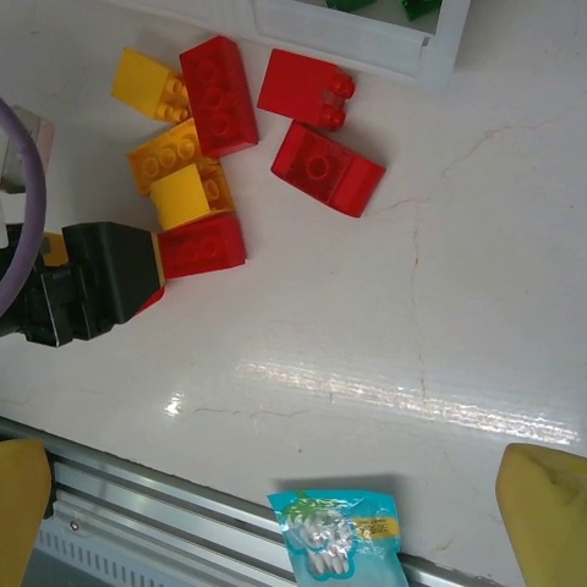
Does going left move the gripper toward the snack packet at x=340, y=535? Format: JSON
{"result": false}

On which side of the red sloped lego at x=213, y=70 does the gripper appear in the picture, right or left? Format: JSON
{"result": "right"}

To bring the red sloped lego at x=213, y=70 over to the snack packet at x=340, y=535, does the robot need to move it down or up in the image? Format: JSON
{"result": "down"}

